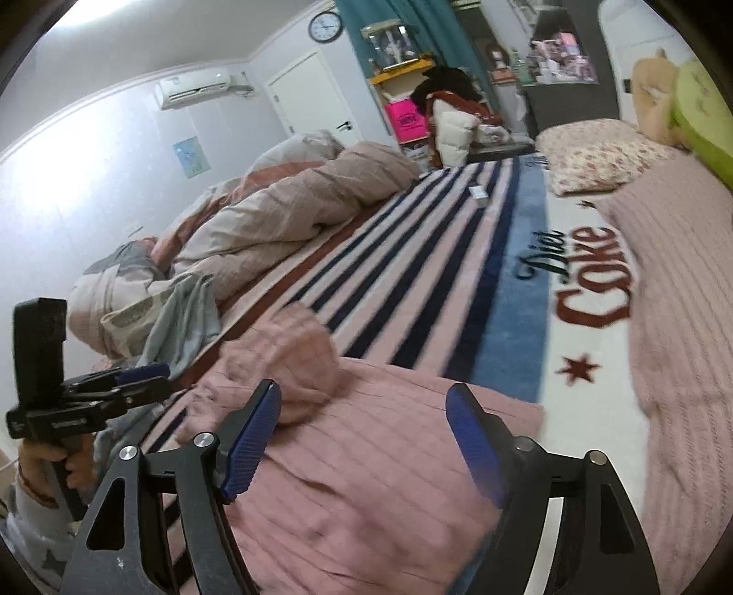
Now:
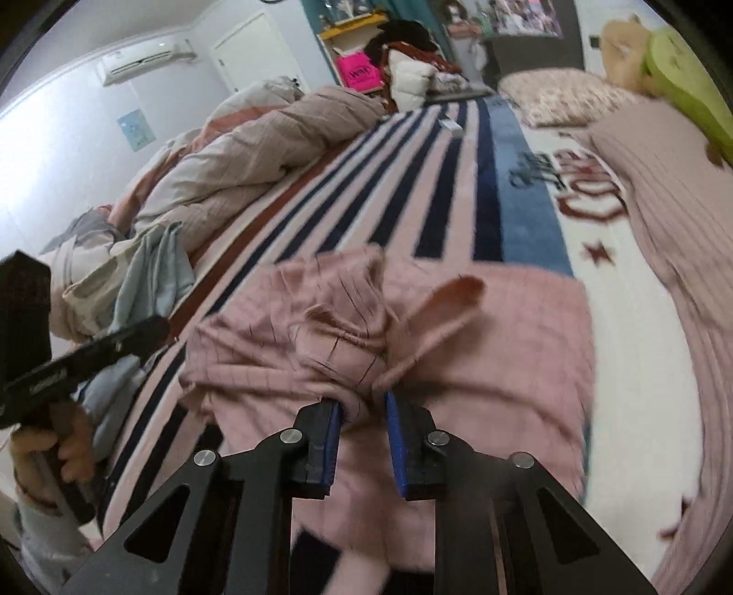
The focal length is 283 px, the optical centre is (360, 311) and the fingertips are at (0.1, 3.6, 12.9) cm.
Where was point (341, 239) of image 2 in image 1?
[343, 321]
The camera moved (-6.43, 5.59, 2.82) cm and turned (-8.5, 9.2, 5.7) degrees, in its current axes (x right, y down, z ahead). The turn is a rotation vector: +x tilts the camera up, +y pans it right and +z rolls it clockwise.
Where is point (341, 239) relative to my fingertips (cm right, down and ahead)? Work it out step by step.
Same point in image 1: (343, 321)
Lens distortion: small
Corrected for the turn = (343, 321) rotated by (8.5, -9.2, -5.7) degrees = (295, 283)
Parallax in x = 295 - 341 = -46 px
Pixels from centre = 295 - 360 = -65 px
Depth = (focal length · move right - pixels from centre · move ahead) / parallax = (283 · (-6.43) - (-65) · 2.82) / (-46) = (-1819.69 - (-183.3)) / (-46) = -1636.39 / (-46) = 35.6 cm
Right of the camera ≈ -2.4 cm
Down from the camera ≈ -9.3 cm
Offset = (right, down, depth) - fingertips = (-2.4, -9.3, 35.6) - (0.1, 3.6, 12.9) = (-2.5, -12.9, 22.7) cm
Between the fingers? no
